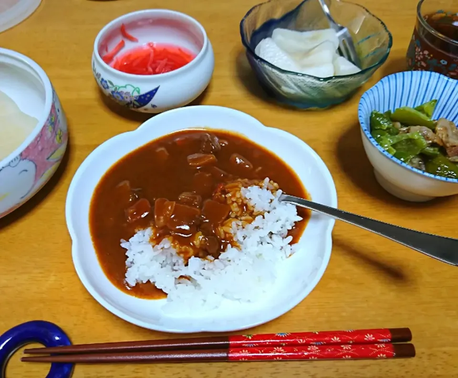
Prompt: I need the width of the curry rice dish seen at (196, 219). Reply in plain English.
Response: 14.1 cm wide.

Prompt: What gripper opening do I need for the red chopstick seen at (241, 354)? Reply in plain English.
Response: About 0.7 cm across.

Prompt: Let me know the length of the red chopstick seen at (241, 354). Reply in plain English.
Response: It's 22.4 cm long.

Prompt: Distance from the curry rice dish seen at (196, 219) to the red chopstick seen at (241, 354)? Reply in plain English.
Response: About 9.3 cm, straight-line.

